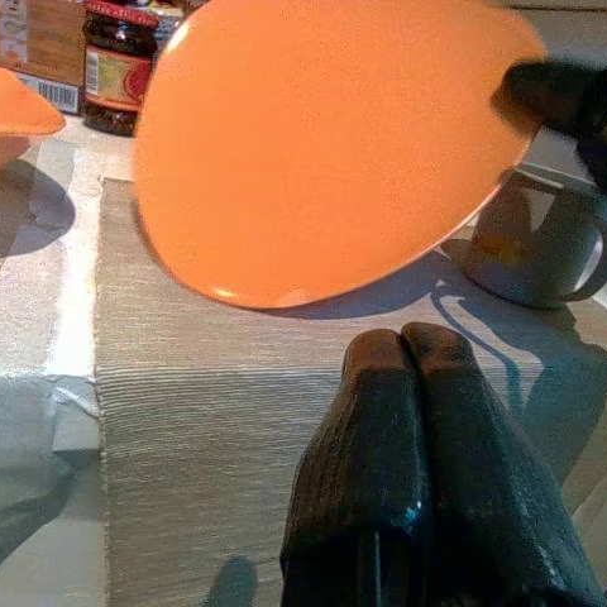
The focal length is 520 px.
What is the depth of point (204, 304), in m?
0.233
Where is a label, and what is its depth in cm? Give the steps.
Location: (116, 79)
Edge pixels: (108, 106), (120, 53)
Span in pixels = √((120 − 108)² + (106 − 53)²) = 54 px
Actual span ≈ 4.7 cm
Depth = focal length × actual span / span in pixels = 520 × 4.7 / 54 = 45.3 cm
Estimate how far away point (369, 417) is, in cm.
6.6
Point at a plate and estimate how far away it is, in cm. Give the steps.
Location: (319, 139)
Edge pixels: (135, 154), (522, 154)
Span in pixels = 522 − 135 = 387 px
Actual span ≈ 21.3 cm
Depth = focal length × actual span / span in pixels = 520 × 21.3 / 387 = 28.6 cm
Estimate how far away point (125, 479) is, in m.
0.217
